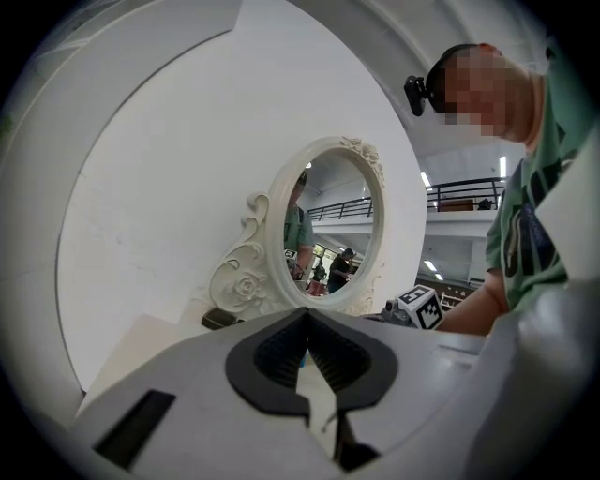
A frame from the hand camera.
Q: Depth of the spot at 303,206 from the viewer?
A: Roughly 45.0 cm.
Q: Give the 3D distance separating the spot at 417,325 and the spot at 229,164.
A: Looks like 54.1 cm.
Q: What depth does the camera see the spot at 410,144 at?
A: Close to 94.5 cm.
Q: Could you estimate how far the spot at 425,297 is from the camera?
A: Somewhere near 18.5 cm.
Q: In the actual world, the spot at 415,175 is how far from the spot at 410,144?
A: Around 31.1 cm.
